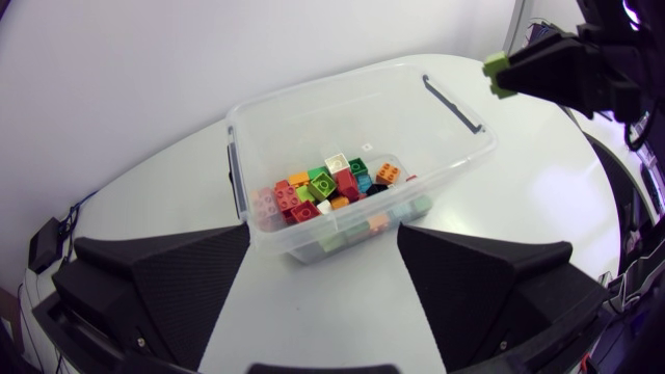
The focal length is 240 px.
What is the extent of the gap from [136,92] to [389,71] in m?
0.505

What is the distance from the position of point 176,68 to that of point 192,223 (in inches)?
12.79

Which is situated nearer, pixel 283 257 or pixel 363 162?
pixel 283 257

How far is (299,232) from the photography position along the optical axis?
17.1cm

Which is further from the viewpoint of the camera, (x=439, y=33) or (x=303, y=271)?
(x=439, y=33)

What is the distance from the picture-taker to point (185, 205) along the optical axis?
15.62 inches

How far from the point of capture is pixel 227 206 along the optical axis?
391 millimetres

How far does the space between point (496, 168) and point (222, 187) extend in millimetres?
553

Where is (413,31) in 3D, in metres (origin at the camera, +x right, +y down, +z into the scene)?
(0.300, -0.458, 0.645)

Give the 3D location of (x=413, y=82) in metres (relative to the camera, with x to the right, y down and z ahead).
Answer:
(0.137, -0.132, 0.322)

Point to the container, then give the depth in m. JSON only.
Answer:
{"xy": [238, 165], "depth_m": 0.224}

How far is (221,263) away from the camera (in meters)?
0.076

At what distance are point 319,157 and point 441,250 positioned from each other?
12.23 inches

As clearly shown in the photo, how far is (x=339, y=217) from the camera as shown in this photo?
175 mm

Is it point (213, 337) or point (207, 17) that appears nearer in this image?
point (213, 337)

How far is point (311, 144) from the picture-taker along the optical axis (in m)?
0.351

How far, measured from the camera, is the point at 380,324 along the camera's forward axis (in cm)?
26.1

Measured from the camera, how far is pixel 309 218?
32.7 centimetres
